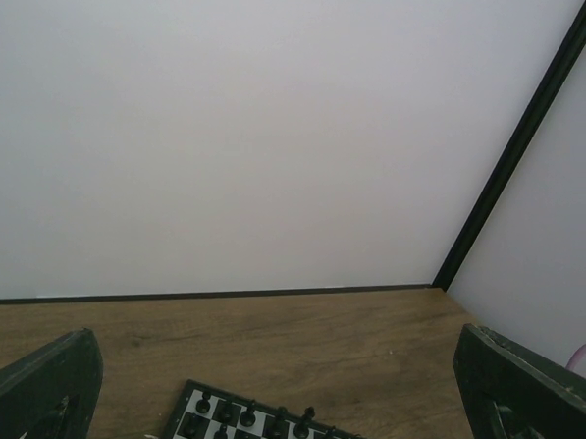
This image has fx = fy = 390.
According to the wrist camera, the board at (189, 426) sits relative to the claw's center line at 0.33m down.
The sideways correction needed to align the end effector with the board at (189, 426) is 0.10m left.
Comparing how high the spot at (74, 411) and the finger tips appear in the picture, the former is lower.
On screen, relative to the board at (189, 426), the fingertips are higher.
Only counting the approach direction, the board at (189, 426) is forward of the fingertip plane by 0.22m.
